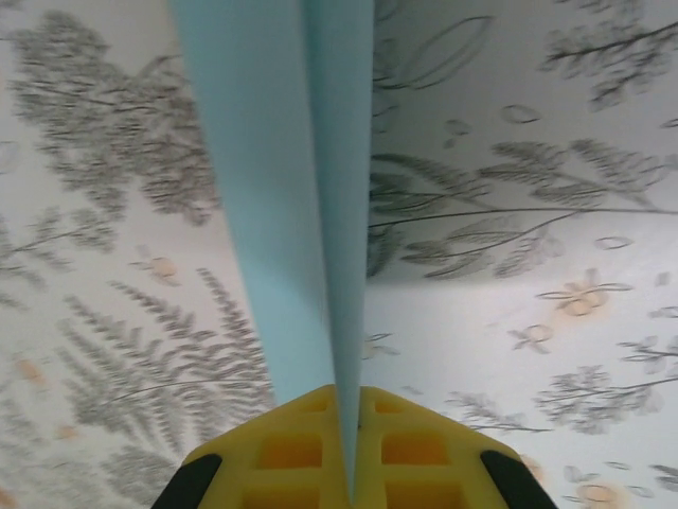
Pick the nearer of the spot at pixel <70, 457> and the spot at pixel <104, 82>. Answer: The spot at pixel <104, 82>.
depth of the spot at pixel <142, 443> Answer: Approximately 204 mm.
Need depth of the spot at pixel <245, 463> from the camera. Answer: Approximately 61 mm.
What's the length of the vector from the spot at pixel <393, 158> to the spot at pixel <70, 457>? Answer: Approximately 261 mm.
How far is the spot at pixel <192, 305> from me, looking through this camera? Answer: Approximately 147 mm.
